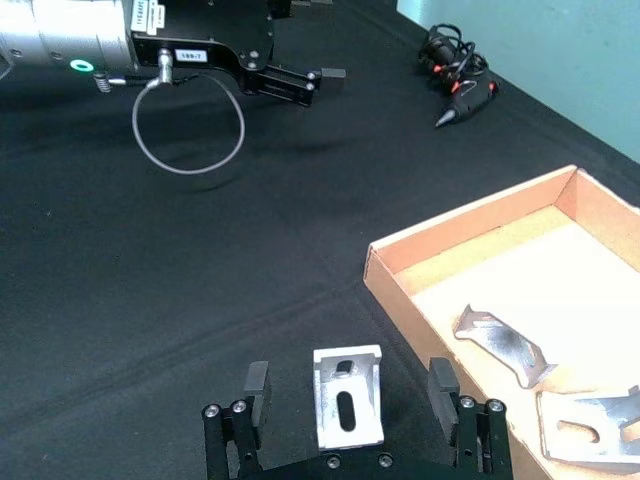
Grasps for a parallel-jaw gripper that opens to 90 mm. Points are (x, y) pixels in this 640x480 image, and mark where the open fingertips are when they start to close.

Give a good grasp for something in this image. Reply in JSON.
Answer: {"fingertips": [[444, 300], [566, 401]]}

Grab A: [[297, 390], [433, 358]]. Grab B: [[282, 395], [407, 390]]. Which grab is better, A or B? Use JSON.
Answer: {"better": "B", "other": "blocked"}

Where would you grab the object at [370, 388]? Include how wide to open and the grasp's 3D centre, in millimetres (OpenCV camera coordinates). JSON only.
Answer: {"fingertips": [[294, 410], [398, 400]], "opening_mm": 57, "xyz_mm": [15, 90, 215]}

